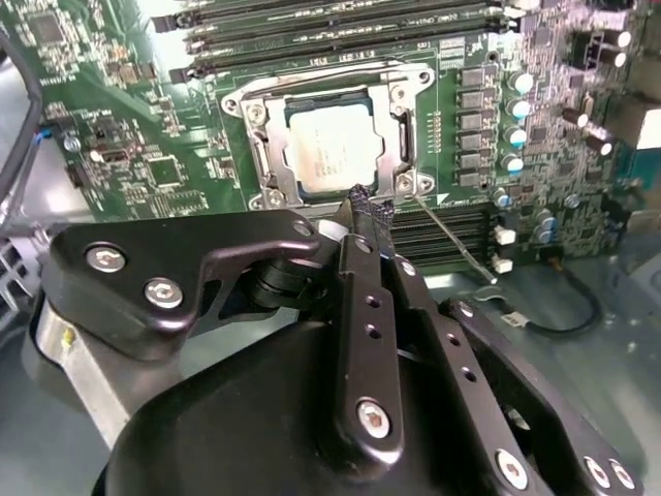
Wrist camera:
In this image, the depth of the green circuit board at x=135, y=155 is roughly 215 millimetres.
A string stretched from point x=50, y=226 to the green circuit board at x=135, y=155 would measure 91 millimetres.
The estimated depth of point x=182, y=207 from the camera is 232 millimetres.
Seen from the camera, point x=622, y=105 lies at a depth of 194 millimetres.
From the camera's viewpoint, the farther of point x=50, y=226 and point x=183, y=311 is point x=50, y=226.
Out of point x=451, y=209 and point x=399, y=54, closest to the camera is point x=399, y=54.
